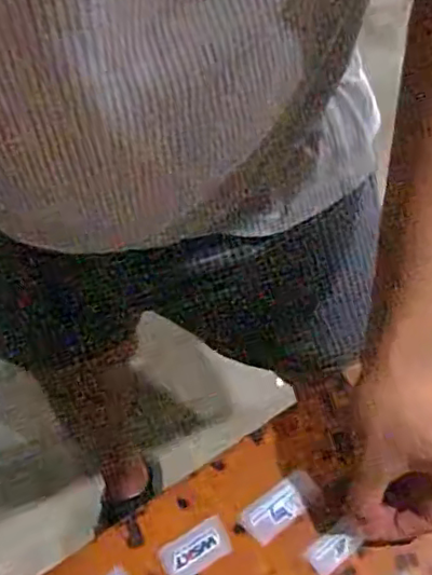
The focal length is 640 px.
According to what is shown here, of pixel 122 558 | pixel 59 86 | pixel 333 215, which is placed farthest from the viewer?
pixel 333 215

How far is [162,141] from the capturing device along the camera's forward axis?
0.37 meters

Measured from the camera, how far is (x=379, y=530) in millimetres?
396

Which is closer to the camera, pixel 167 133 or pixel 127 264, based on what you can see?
pixel 167 133

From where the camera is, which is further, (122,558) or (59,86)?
(122,558)

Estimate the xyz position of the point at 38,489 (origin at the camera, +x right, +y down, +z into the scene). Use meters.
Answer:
(-0.362, 0.415, 1.312)

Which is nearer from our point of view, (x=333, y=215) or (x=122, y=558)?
(x=122, y=558)

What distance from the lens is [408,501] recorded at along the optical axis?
0.38 metres

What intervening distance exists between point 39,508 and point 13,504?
52 millimetres

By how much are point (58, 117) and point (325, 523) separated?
0.30 m

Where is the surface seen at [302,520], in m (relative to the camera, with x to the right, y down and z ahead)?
(0.060, 0.160, 0.422)

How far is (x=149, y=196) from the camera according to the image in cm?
41.4

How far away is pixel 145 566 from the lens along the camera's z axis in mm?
419

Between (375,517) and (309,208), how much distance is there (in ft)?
0.74

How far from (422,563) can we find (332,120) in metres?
0.31

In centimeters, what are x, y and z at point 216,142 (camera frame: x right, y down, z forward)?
(0.1, -8.1, 37.2)

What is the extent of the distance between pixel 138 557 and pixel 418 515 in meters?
0.19

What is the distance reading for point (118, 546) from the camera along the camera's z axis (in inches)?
16.84

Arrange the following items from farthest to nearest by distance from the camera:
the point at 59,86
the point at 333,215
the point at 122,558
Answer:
the point at 333,215 > the point at 122,558 > the point at 59,86

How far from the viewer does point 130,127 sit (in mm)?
357

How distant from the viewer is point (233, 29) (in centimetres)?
30.7

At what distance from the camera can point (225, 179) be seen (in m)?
0.41

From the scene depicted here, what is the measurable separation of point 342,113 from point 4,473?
43.76 inches
